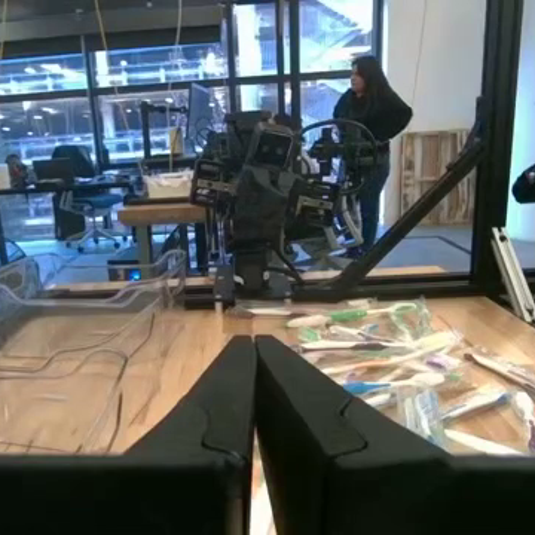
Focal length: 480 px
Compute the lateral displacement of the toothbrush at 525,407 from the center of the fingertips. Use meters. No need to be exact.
0.27 metres to the right.
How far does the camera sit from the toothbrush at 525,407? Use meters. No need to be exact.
0.43 metres.
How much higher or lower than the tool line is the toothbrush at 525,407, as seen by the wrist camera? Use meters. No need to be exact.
0.21 metres down.
